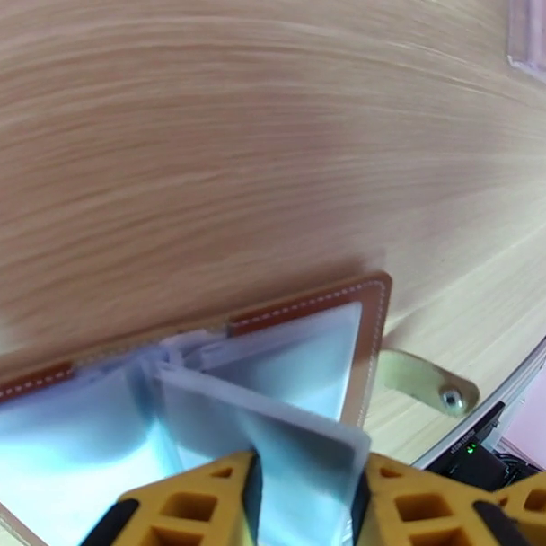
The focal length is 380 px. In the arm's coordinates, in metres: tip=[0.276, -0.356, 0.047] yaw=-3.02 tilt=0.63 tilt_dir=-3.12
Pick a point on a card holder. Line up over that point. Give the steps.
Card holder: pixel (375, 342)
Going straight down, the gripper lands at: (307, 465)
Offset right in the picture ≈ 0.060 m
Offset up in the picture ≈ -0.009 m, ignoring height (the point only appears above the landing spot because of the viewpoint)
Picture right, in the arm's axes = (cos(yaw), sin(yaw)) = (cos(-3.02), sin(-3.02)) = (-0.993, -0.121)
Picture up, in the arm's axes = (-sin(yaw), cos(yaw)) = (0.121, -0.993)
Move = offset right * picture right + offset up * picture up = 0.060 * (-0.993, -0.121) + (-0.009) * (0.121, -0.993) = (-0.061, 0.002) m
Target = tip + move = (0.276, -0.356) + (-0.061, 0.002) = (0.215, -0.354) m
Distance to move = sqrt((-0.061)^2 + 0.002^2) = 0.061 m
Lined up to begin with (within 0.02 m)? 0.061 >= 0.02, so no
